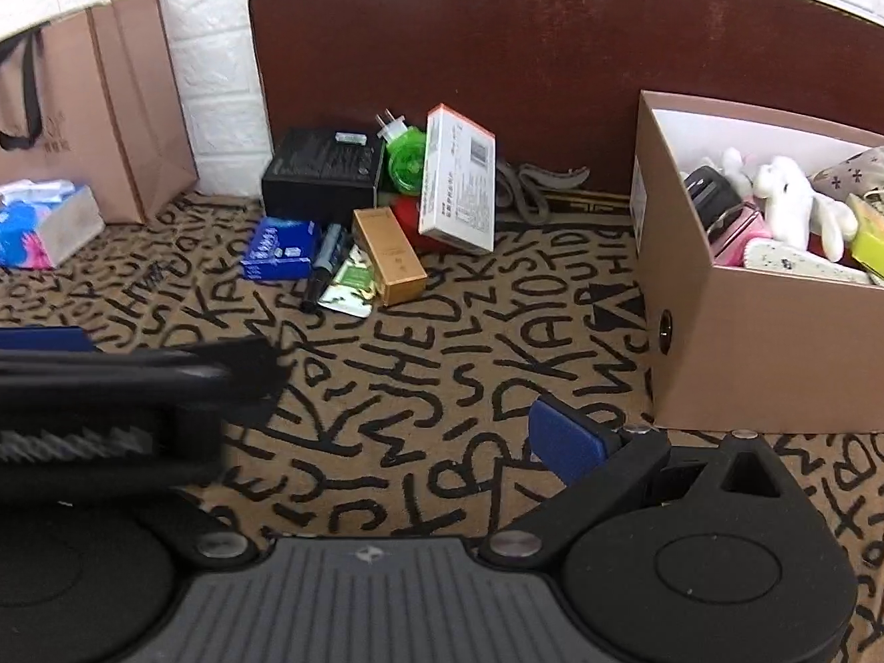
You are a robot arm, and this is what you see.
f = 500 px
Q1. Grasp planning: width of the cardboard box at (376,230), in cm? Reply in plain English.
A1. The real-world width of the cardboard box at (376,230) is close to 3.2 cm.

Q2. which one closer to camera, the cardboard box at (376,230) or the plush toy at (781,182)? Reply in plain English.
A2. The nearer to the camera, of the cardboard box at (376,230) and the plush toy at (781,182), is the plush toy.

